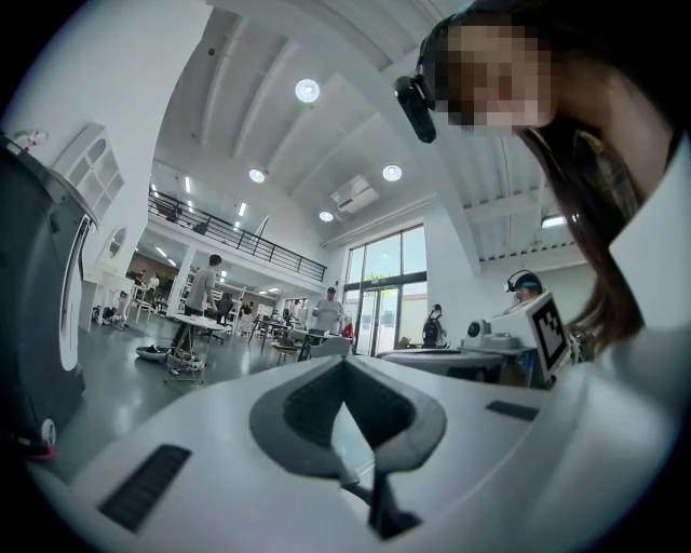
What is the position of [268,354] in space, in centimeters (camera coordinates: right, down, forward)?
(-170.3, 173.2, 322.9)

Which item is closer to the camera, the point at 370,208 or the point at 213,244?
the point at 213,244

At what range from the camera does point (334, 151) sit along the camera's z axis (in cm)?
416.7

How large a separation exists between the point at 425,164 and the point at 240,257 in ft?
18.110

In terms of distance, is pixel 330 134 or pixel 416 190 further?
pixel 416 190

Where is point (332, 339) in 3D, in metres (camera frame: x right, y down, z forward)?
(-0.142, 0.675, 1.682)

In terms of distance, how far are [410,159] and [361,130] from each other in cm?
160.9

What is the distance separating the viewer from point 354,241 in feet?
21.160

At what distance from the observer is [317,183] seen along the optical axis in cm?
544.8

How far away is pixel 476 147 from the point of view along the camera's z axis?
3.504 ft

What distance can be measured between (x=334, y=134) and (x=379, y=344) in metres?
6.329

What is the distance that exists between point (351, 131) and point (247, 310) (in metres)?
6.599

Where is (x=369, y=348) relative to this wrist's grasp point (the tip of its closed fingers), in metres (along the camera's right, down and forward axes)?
(0.761, 2.199, 4.754)

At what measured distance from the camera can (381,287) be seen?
17.224 feet

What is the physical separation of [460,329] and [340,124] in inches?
230.52

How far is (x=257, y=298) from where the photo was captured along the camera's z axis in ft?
19.047

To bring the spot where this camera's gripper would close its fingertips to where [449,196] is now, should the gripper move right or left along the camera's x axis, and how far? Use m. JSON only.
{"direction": "right", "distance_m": 1.190}

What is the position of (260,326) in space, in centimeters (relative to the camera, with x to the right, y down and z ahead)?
(-286.0, 169.6, 505.8)

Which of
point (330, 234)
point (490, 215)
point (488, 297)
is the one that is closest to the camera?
point (490, 215)

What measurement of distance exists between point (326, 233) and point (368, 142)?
13.993 ft

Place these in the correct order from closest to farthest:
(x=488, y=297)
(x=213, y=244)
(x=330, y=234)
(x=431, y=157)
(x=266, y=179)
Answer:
1. (x=431, y=157)
2. (x=488, y=297)
3. (x=213, y=244)
4. (x=266, y=179)
5. (x=330, y=234)

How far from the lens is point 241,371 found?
1.885 metres

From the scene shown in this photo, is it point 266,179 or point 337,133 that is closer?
point 337,133

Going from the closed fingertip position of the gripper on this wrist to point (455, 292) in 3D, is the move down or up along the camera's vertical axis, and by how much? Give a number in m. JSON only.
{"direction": "down", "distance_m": 0.301}

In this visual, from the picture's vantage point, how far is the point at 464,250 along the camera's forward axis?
2.350 m

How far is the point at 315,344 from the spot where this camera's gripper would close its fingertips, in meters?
2.433

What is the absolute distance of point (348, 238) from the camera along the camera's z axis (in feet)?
21.316
